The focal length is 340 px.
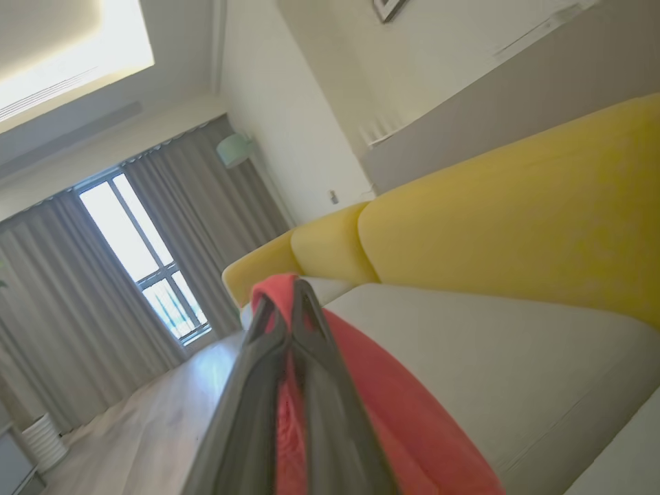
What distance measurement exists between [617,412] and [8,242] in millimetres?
4169

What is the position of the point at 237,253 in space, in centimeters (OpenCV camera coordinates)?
(-98.9, 6.1, 351.3)

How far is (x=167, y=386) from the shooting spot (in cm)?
273.3

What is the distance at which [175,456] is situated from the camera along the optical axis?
5.254 feet

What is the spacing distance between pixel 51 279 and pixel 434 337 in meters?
3.562

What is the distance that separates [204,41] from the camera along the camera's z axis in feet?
8.838

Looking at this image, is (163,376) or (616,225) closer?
(616,225)

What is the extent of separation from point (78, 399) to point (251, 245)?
2.279 meters

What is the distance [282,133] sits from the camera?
257.4cm

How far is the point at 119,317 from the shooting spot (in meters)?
3.072

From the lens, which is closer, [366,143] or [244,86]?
[366,143]

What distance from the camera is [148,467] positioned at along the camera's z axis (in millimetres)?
1598

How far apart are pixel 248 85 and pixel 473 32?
1.840 meters

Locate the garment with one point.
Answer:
(397, 405)

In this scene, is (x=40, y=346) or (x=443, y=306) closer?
(x=443, y=306)

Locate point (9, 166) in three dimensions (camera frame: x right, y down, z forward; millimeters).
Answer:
(-2791, -727, 2561)

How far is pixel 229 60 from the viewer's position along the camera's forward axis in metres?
2.717

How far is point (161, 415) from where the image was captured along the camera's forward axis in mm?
2187
